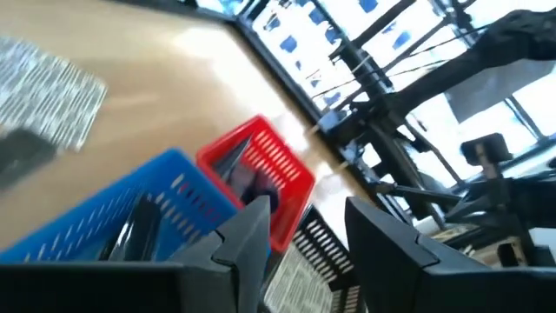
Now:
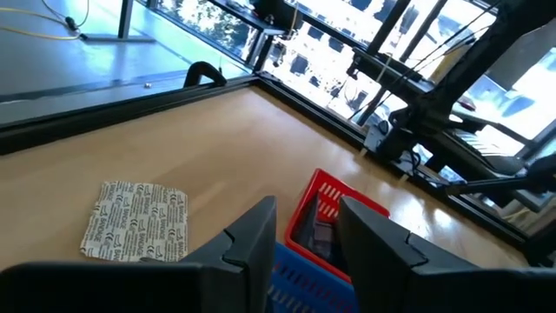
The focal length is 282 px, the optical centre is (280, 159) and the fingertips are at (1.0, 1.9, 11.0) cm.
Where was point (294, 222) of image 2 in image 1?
[211, 149]
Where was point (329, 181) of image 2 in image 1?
[267, 131]
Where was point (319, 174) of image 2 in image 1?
[258, 121]
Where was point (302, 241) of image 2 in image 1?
[218, 172]
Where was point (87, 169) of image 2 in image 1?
out of view
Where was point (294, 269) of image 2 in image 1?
[200, 194]
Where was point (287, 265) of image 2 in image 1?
[195, 188]
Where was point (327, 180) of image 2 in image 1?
[266, 130]
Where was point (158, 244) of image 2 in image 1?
[50, 123]
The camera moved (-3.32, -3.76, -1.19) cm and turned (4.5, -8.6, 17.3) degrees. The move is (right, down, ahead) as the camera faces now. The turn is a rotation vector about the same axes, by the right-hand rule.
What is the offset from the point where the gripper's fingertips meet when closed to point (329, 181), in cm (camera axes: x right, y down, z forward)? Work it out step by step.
Same point in image 1: (267, 131)
Lens distortion: small
With the camera's turn undone = (267, 131) rotated by (-4.5, 8.6, -17.3) degrees = (304, 152)
Parallax in y = 152 - 181 = -29 px
Pixels from centre = 152 - 159 = -7 px
Depth = (focal length · move down - pixels from centre · move ahead) / parallax = (282 · (-3.76) - (-7) · (-1.19)) / (-29) = (-1060.32 - 8.33) / (-29) = -1068.65 / (-29) = 36.9 cm
Right of the camera = (x - centre x) · depth / focal length = (329 - 280) · 36.9 / 282 = 6.4 cm
Down from the camera = (y - centre y) · depth / focal length = (181 - 159) · 36.9 / 282 = 2.9 cm
From the fingertips = (right, down, depth) - fingertips = (6.4, 2.9, 36.9) - (1.0, 1.9, 11.0) = (5.4, 1.0, 25.9) cm
Would the fingertips close on that exact spot? no
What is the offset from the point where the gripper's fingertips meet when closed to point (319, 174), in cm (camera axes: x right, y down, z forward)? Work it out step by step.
Same point in image 1: (258, 121)
Lens distortion: small
With the camera's turn undone = (258, 121) rotated by (-4.5, 8.6, -17.3) degrees = (293, 145)
Parallax in y = 145 - 174 = -29 px
Pixels from centre = 145 - 159 = -14 px
Depth = (focal length · move down - pixels from centre · move ahead) / parallax = (282 · (-3.76) - (-14) · (-1.19)) / (-29) = (-1060.32 - 16.66) / (-29) = -1076.98 / (-29) = 37.1 cm
Right of the camera = (x - centre x) · depth / focal length = (319 - 280) · 37.1 / 282 = 5.1 cm
Down from the camera = (y - centre y) · depth / focal length = (174 - 159) · 37.1 / 282 = 2.0 cm
From the fingertips = (right, down, depth) - fingertips = (5.1, 2.0, 37.1) - (1.0, 1.9, 11.0) = (4.1, 0.1, 26.1) cm
Would the fingertips close on that exact spot? no
